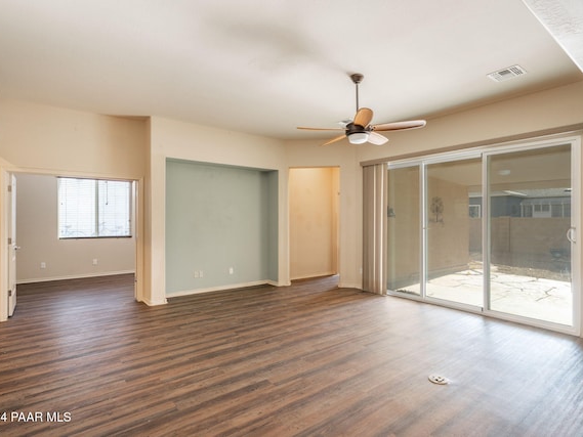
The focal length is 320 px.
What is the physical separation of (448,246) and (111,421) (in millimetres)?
4619

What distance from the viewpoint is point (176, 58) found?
310 centimetres

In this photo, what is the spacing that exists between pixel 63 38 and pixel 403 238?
5.09 m

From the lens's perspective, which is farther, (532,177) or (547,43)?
(532,177)

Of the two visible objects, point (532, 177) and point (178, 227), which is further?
point (178, 227)

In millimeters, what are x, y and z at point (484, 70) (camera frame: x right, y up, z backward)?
(1999, 1540, -3263)

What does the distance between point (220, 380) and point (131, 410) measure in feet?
2.20

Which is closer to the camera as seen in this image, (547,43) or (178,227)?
(547,43)

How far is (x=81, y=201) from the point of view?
757cm

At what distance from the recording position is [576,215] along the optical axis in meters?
3.54

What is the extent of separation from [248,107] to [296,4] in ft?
7.52

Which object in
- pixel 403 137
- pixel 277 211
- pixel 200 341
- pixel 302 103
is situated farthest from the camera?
pixel 277 211

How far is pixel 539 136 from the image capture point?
3.76 m

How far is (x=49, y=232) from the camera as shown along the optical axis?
6.95 metres

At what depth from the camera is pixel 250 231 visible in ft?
20.9

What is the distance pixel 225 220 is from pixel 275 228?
38.4 inches

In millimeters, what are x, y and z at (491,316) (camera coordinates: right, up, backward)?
(2688, -1323, -4229)

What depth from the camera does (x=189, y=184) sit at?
5.64 metres

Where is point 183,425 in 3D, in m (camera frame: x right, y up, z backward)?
(-0.69, -1.34, -2.07)

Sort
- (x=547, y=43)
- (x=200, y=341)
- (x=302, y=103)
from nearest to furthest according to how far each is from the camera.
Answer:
1. (x=547, y=43)
2. (x=200, y=341)
3. (x=302, y=103)

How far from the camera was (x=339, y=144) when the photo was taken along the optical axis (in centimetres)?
606

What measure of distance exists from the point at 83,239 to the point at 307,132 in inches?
220

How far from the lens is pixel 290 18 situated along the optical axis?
2.47m
